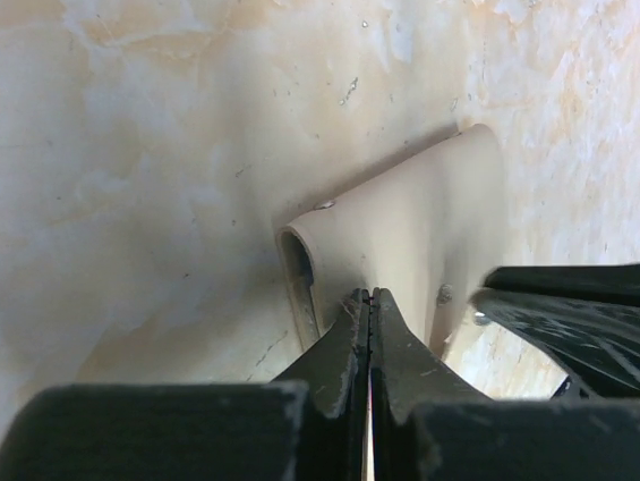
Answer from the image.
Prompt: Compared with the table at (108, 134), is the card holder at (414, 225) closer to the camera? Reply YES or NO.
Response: NO

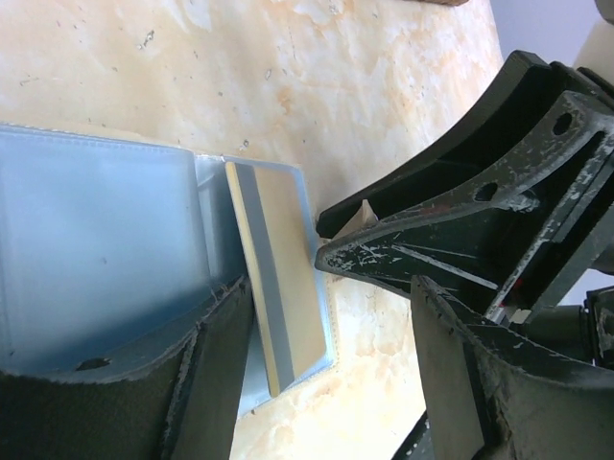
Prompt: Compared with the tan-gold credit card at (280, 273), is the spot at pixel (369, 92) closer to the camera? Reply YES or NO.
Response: NO

